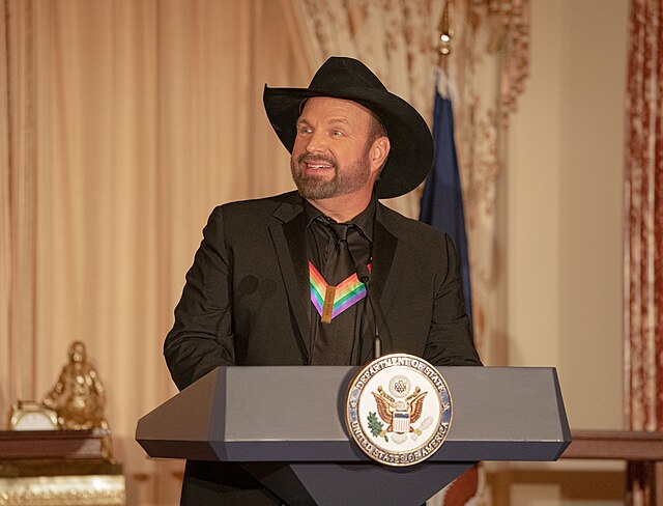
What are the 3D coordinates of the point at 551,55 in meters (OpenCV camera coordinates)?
(1.10, -0.99, 8.92)

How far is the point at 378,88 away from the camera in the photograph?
405 cm

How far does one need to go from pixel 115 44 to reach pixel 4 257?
1180 mm

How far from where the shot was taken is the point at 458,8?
29.2 feet

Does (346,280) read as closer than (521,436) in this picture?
No

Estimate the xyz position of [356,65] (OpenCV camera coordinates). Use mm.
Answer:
(58, -424, 4035)

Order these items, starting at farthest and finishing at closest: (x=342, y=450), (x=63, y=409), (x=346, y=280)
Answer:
(x=63, y=409)
(x=346, y=280)
(x=342, y=450)

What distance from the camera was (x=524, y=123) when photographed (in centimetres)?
884

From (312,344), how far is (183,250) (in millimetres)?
4959

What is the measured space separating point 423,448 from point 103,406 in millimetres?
5108

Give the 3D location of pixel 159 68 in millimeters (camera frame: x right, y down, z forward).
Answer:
(-839, -895, 8665)

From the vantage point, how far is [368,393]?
2692mm

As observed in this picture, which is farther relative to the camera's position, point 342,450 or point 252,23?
point 252,23

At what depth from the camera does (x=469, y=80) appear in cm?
878

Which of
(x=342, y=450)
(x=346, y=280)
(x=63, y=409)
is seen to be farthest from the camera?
(x=63, y=409)

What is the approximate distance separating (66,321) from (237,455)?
592cm

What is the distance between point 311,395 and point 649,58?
619 cm

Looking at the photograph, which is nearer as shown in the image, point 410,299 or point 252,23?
point 410,299

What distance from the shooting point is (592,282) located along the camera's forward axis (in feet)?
28.7

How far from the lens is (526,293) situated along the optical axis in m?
8.76

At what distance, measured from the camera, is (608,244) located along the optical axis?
28.7 ft

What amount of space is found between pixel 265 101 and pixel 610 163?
15.6ft

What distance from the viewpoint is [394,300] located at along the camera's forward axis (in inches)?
146
